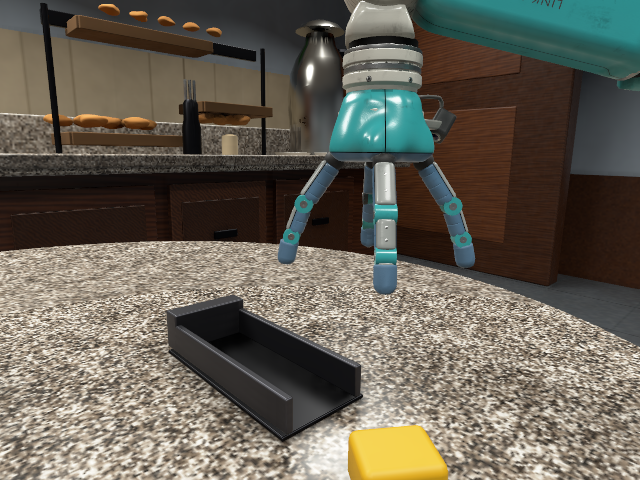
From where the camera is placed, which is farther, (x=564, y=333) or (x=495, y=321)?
(x=495, y=321)

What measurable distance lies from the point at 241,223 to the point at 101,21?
125.7 cm

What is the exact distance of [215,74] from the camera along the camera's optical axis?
13.183 feet

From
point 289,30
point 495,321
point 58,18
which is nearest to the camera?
point 495,321

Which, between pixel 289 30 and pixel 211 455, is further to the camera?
pixel 289 30

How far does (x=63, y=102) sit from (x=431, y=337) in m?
3.498

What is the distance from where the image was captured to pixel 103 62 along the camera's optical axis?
3.371m

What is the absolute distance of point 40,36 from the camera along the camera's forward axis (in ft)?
10.086

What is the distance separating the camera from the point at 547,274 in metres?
3.540

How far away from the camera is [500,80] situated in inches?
142.49

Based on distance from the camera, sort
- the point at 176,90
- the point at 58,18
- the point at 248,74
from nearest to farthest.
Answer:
the point at 58,18
the point at 176,90
the point at 248,74

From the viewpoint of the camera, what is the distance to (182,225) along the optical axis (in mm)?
2423

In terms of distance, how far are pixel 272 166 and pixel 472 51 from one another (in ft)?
7.582

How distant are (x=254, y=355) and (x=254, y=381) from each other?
0.139 meters

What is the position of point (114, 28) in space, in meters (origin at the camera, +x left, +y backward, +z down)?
(1.019, -2.154, -1.048)

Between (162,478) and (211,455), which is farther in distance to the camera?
(211,455)

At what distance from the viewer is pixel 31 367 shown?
56.6 cm

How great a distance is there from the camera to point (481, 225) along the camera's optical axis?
389.2cm

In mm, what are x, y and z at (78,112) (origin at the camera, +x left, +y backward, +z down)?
(1838, -3307, -970)

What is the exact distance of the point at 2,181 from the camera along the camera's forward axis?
188.6cm

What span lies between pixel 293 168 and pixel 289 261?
238.8 centimetres

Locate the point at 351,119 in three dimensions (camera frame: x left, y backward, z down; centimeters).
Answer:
(-2.3, -31.2, -8.7)
